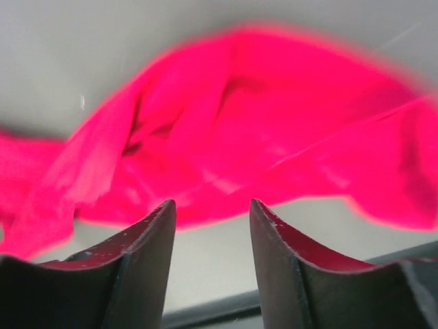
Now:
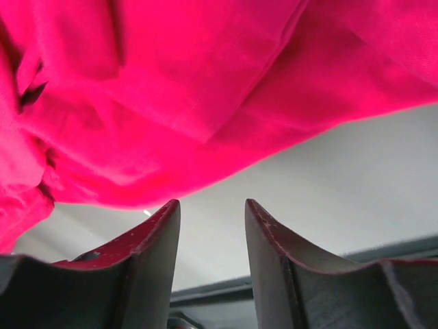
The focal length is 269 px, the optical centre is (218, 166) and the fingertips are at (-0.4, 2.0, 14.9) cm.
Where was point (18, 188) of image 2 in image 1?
[67, 203]
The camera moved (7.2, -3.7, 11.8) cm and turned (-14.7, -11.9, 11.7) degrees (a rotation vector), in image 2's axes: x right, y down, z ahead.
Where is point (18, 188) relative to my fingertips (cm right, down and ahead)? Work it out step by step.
Same point in image 1: (67, 203)
Lens distortion: small
Without the rotation = (67, 203) rotated by (14.7, 11.9, -11.7) degrees = (138, 155)
Parallax in x = 138 - 18 = 120 px
Pixels from centre = 138 - 218 = -80 px
Depth = (focal length * move right - pixels from centre * move ahead) / parallax = (269 * 7.2 - (-80) * 11.8) / 120 = (1936.8 - (-944)) / 120 = 2880.8 / 120 = 24.0 cm
Right of the camera: about -18.1 cm
Down from the camera: about 2.0 cm
From the fingertips = (right, down, depth) - fingertips = (-18.1, 2.0, 24.0) - (-0.4, 2.0, 14.9) = (-17.7, 0.0, 9.1) cm
Between the fingers? no
